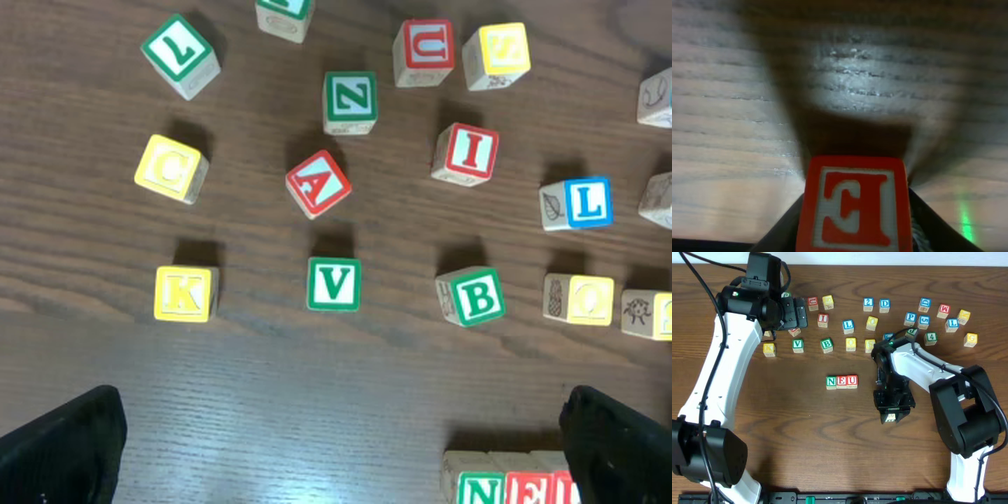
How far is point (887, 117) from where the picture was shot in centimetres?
5.7

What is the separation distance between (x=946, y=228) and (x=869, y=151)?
0.099 ft

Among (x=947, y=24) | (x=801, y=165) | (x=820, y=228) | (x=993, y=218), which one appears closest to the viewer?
(x=947, y=24)

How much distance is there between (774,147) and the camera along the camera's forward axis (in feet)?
0.245

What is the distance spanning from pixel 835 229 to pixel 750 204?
85mm

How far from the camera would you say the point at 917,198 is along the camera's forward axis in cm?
7.9

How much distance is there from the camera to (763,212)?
0.142 meters

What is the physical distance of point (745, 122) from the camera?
0.064m

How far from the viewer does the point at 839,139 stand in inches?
2.67

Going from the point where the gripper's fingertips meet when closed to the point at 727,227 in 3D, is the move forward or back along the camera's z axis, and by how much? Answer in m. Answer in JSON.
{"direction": "forward", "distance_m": 0.094}

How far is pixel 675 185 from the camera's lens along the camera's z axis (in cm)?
11.1

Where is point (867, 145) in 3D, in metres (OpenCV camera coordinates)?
(0.009, 0.006, 0.069)

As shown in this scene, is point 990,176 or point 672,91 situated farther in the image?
point 990,176

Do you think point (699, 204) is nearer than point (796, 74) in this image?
No

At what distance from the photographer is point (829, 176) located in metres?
0.068

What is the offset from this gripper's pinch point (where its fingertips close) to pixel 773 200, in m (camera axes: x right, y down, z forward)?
(-0.038, 0.004, 0.024)

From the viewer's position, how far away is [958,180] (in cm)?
8.5

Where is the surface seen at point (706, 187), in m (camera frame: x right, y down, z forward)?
(-0.064, 0.029, 0.111)

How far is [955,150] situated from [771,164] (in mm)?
63

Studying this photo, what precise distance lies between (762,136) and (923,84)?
0.158 ft

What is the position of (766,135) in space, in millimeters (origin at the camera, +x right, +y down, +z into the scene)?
(-22, 3, 69)

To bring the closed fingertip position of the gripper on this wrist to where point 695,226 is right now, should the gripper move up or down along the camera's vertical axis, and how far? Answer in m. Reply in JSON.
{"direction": "down", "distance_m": 0.050}

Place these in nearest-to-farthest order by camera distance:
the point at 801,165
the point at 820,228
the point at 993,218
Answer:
1. the point at 820,228
2. the point at 801,165
3. the point at 993,218

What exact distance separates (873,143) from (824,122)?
0.055 ft

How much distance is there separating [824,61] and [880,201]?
4.2cm

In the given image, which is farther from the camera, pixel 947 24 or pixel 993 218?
pixel 993 218

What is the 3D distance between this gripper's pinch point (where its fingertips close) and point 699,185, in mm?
72
